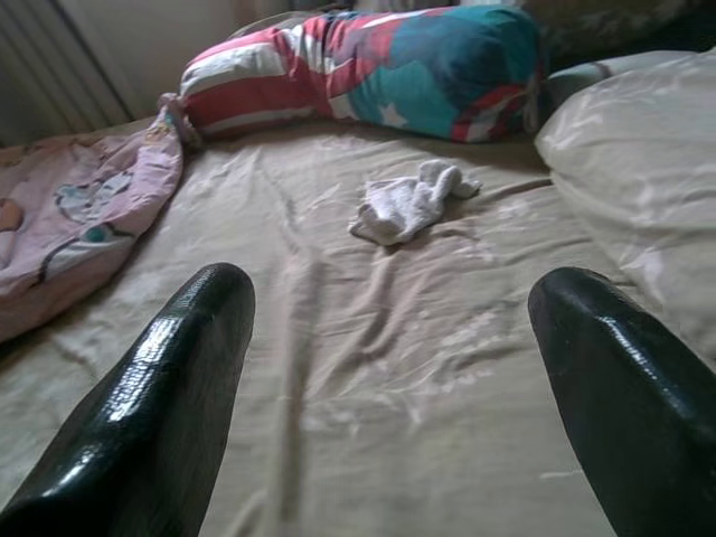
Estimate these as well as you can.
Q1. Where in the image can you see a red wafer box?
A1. Not in the image.

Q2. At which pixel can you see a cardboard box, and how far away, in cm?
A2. No cardboard box visible.

